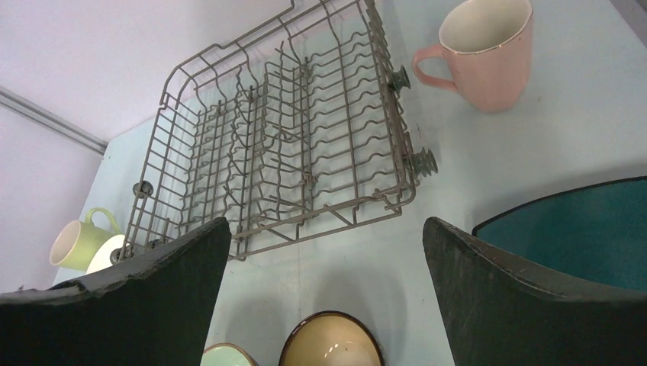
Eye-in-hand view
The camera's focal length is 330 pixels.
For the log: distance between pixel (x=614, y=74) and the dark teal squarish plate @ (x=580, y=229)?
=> ~18.7 centimeters
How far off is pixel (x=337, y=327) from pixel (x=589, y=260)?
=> Straight line: 23.3 centimeters.
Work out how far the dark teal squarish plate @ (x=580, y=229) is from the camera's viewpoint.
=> About 28.8 centimeters.
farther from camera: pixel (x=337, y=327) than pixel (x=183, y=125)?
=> Nope.
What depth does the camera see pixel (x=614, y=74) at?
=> Close to 34.6 centimeters.
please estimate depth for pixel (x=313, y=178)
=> Roughly 48.7 centimeters.
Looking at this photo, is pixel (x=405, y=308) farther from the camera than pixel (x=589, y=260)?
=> Yep.
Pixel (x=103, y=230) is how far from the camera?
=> Its depth is about 62.1 centimeters.
